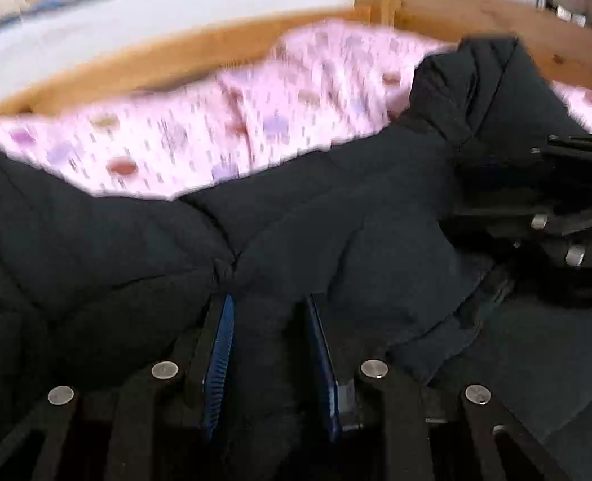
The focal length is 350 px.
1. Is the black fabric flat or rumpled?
The black fabric is rumpled.
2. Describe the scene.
A large piece of black fabric, likely clothing, fills most of the view. Behind it is pink fabric with a colourful pattern, and a wooden edge runs along the back. Dark gripper parts with round metal fasteners show at the bottom.
3. Find out if the spot at <412, 212> is farther than 30 cm from the camera
No.
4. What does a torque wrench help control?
How tightly a fastener is turned
5. In this picture, how far from the camera is the pink patterned sheet seen at <184, 135>?
Seen from the camera, the pink patterned sheet seen at <184, 135> lies at a depth of 21 cm.
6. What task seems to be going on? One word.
Folding
